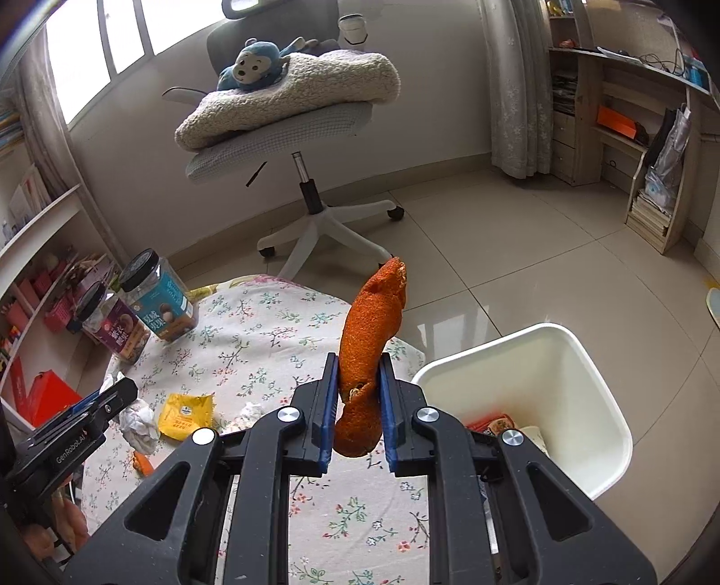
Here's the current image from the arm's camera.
Q1. What's the straight distance from pixel column 200, row 195 over to pixel column 493, row 344 (cm)?
A1. 129.3

Q2. how far apart pixel column 367, row 176 and pixel column 460, row 396
(in cm)
A2. 112.6

Q3. How far into the scene is pixel column 232, row 158, counting from the camera (cm)?
A3. 50.3

